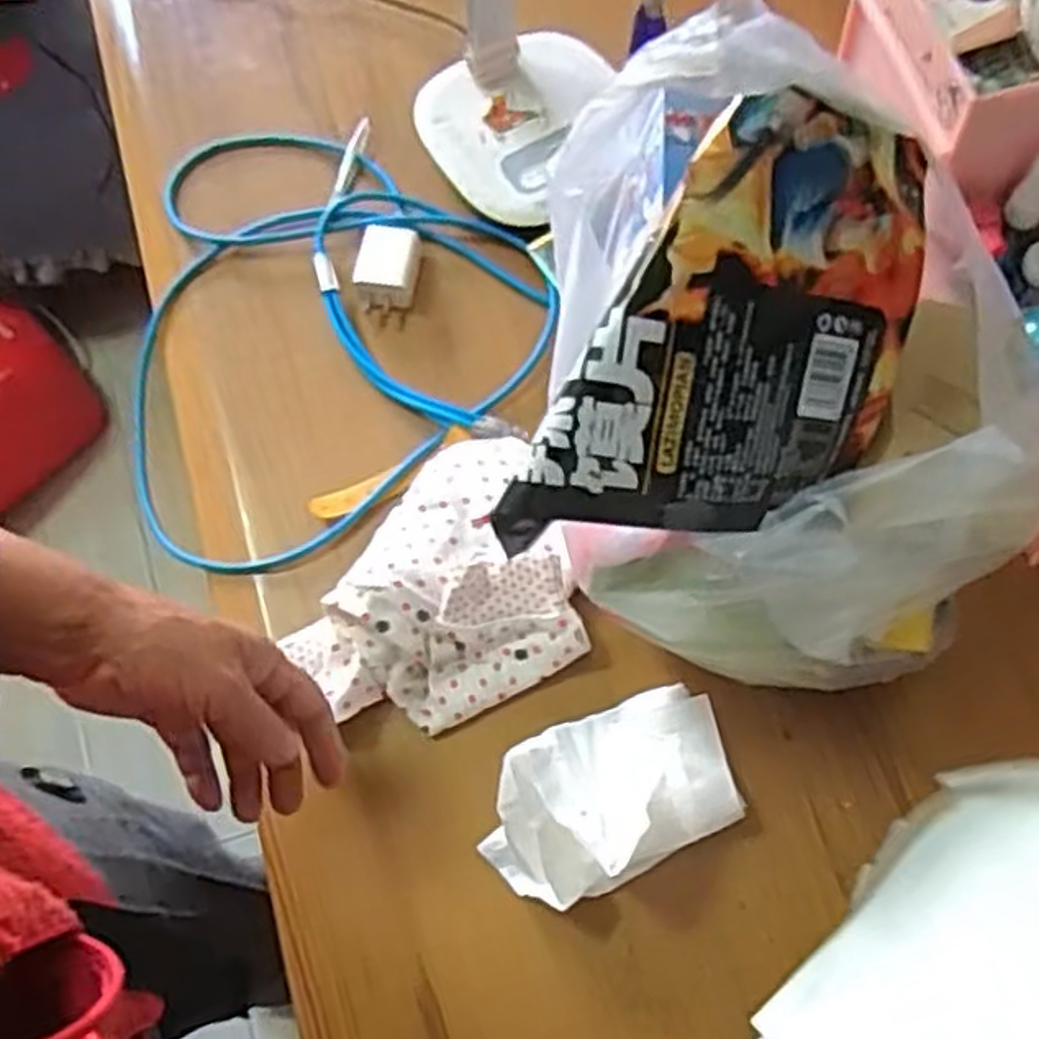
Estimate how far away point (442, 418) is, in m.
0.663
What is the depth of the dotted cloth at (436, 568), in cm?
60.0
